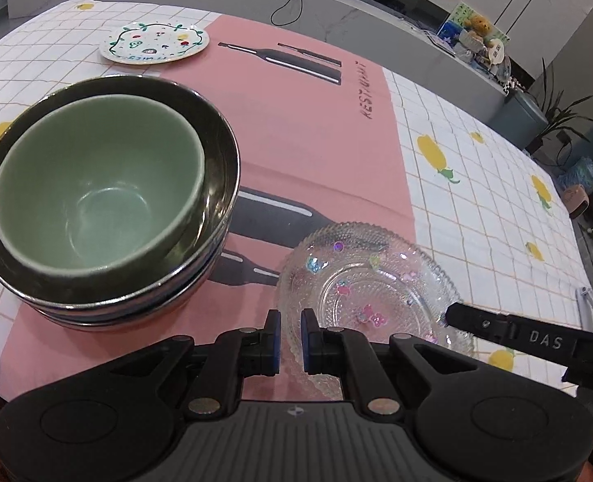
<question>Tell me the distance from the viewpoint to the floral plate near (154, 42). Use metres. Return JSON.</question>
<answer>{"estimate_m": 0.307}</answer>
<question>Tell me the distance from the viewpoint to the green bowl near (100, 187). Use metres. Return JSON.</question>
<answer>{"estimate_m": 0.141}</answer>
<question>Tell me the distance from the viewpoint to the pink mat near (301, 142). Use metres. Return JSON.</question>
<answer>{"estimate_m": 0.291}</answer>
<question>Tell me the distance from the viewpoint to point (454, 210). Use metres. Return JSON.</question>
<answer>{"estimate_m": 0.326}</answer>
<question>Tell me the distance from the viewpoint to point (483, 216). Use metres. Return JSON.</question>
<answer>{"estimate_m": 0.345}</answer>
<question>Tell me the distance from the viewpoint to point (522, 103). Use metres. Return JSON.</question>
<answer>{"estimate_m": 1.139}</answer>
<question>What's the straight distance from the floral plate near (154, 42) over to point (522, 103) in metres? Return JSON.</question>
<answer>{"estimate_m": 1.645}</answer>
